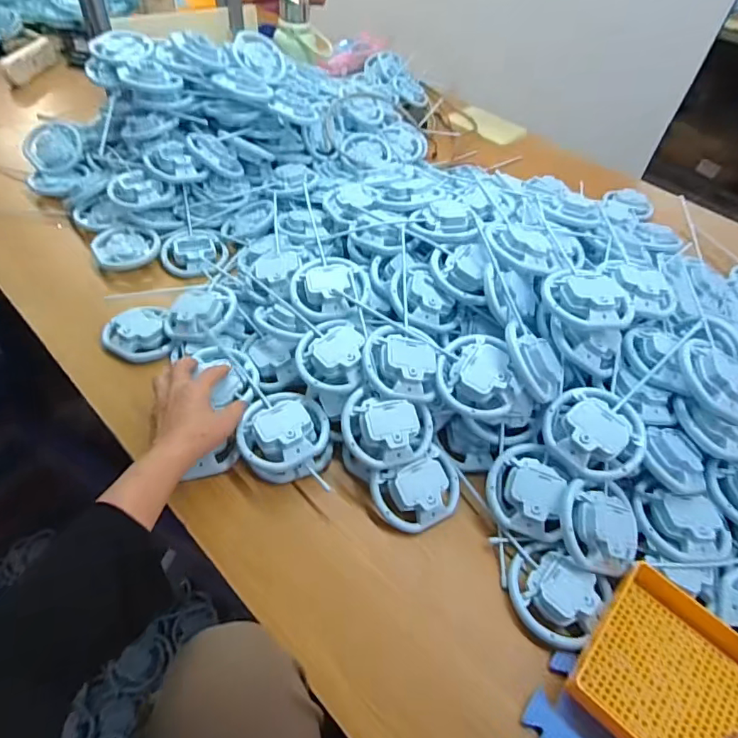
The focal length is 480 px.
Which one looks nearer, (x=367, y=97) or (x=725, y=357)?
(x=725, y=357)

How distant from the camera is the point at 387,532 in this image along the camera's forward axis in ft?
1.785

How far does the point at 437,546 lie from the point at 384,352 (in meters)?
0.228

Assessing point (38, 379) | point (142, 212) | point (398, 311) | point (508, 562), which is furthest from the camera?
point (38, 379)

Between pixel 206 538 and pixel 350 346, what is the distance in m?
0.263

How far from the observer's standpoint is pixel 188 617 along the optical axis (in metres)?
1.115

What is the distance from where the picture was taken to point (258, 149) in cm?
89.9

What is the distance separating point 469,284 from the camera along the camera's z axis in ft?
2.026

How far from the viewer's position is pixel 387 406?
549 millimetres

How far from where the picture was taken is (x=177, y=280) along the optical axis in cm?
80.9

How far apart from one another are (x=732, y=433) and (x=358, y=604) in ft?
1.500

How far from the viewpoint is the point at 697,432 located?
1.827ft

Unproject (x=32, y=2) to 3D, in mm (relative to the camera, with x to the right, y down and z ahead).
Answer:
(-970, -1059, 1398)

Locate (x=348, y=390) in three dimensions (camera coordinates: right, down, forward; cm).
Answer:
(-2.5, 2.5, 56.7)

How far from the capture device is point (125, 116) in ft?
2.778

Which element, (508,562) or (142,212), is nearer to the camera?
(508,562)

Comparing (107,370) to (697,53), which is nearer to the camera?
(107,370)

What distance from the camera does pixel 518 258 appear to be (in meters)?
0.610

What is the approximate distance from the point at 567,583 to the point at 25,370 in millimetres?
1059

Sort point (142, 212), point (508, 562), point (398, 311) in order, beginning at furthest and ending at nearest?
point (142, 212), point (398, 311), point (508, 562)

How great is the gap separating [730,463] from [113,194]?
963 millimetres

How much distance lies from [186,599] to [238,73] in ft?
3.647

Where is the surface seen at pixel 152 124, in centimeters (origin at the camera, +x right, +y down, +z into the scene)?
(-38.0, -43.0, 85.1)
